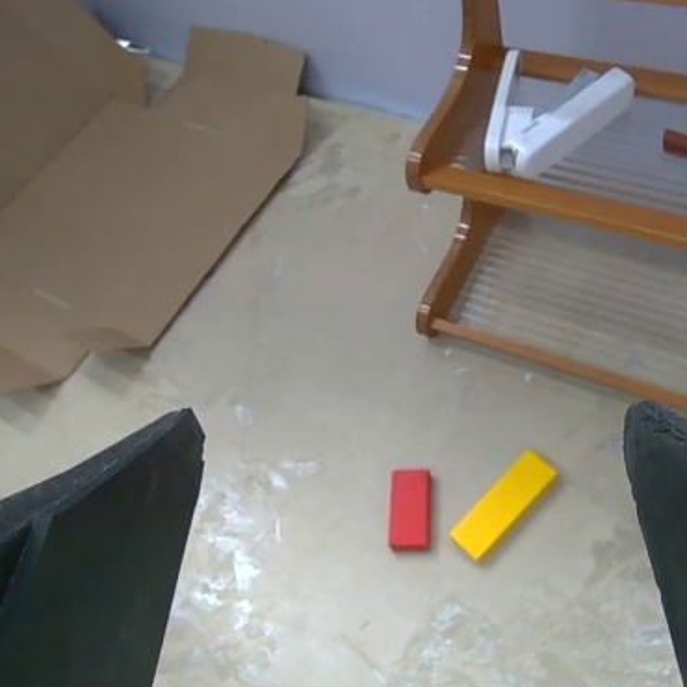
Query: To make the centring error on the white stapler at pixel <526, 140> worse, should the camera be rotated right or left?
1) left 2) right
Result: 1)
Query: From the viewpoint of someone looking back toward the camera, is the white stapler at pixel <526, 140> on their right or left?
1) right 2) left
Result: 2)
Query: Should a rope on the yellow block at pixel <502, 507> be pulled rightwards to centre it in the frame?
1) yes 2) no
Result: 2)
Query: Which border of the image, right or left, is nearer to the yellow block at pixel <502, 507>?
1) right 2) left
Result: 1)
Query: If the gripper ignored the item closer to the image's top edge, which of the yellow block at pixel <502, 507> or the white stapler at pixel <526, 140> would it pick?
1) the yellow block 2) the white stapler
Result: 1)
